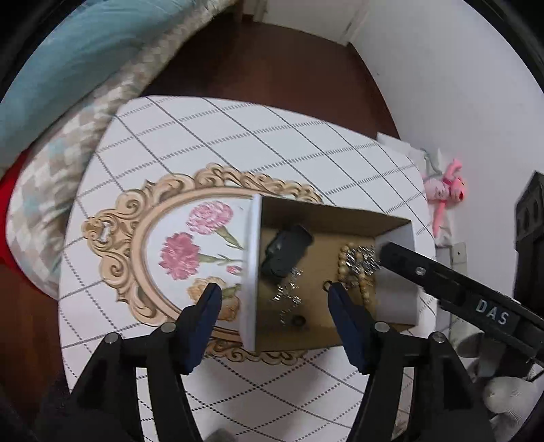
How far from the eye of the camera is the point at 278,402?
178 millimetres

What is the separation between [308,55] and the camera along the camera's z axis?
3.581ft

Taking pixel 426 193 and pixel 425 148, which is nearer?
pixel 426 193

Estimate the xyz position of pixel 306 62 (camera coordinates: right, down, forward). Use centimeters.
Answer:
(22.0, -112.1, 104.4)

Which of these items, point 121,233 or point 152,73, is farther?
point 152,73

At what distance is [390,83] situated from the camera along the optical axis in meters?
0.932

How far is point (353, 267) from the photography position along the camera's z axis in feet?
0.761

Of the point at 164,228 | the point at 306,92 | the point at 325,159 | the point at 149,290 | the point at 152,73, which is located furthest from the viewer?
the point at 306,92

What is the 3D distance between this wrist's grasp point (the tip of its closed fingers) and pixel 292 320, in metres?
0.099

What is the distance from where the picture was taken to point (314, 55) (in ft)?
3.646

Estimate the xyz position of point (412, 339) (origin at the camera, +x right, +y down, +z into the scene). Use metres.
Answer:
(0.057, 0.044, 0.062)

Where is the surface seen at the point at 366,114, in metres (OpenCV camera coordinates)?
(0.563, -0.705, 1.028)

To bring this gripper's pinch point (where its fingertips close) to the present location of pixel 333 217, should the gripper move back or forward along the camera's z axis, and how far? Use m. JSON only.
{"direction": "forward", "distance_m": 0.066}

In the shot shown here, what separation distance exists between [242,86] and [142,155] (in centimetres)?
87.9

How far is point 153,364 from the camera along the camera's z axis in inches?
2.04

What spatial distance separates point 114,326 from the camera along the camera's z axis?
157mm

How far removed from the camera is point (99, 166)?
0.192 meters

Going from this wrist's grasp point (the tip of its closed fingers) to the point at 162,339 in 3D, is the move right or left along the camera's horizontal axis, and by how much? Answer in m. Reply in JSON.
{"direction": "left", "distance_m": 0.043}

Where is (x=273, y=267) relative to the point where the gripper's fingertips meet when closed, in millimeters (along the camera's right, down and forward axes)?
(1, -6, 31)

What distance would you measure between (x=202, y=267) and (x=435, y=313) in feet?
1.223

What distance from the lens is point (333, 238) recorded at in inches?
9.52

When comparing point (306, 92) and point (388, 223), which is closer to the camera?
point (388, 223)

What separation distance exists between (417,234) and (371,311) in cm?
16.4

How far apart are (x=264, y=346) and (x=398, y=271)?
0.112 m

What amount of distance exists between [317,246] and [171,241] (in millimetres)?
160

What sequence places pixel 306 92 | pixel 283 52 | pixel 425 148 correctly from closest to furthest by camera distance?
1. pixel 425 148
2. pixel 306 92
3. pixel 283 52

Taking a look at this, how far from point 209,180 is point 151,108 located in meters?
0.163
